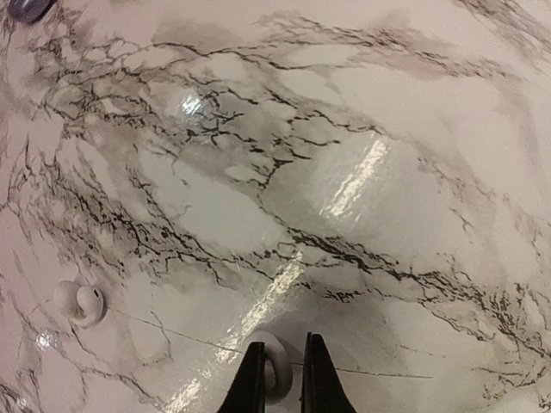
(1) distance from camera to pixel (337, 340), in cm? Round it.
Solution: I'd estimate 10 cm.
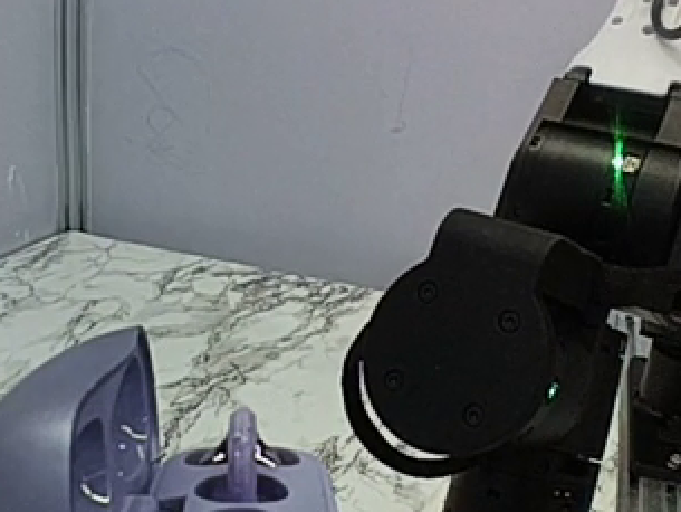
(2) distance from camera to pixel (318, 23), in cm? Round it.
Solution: I'd estimate 83 cm.
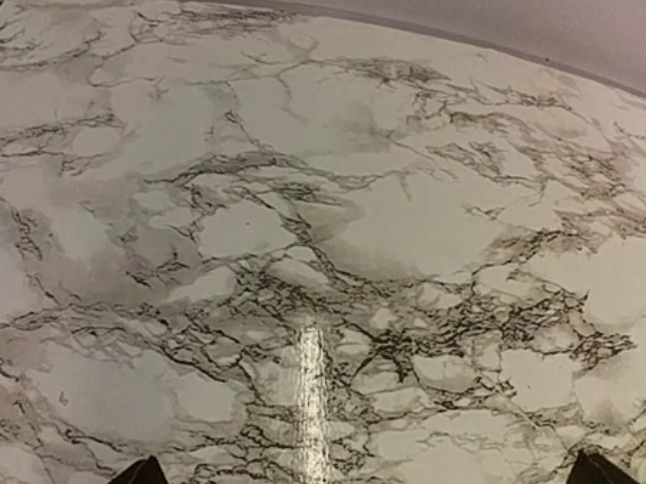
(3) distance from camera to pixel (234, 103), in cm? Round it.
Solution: I'd estimate 34 cm.
